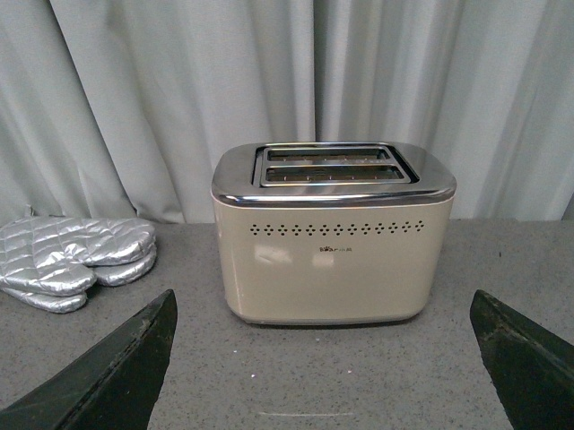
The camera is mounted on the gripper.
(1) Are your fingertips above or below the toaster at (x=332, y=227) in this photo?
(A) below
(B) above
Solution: A
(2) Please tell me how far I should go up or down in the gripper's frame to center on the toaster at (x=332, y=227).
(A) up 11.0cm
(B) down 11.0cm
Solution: B
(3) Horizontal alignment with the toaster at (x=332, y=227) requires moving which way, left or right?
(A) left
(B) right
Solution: B
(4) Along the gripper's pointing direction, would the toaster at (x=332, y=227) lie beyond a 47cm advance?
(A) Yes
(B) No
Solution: B
